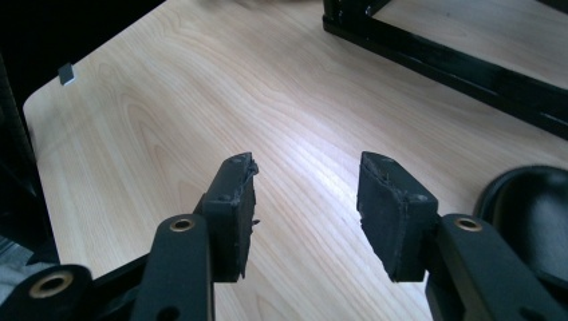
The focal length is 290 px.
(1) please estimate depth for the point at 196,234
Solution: ~66 millimetres.
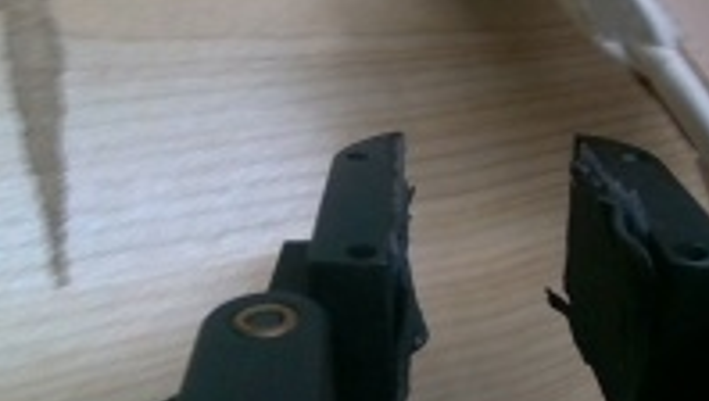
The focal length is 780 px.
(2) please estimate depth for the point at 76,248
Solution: ~124 millimetres.
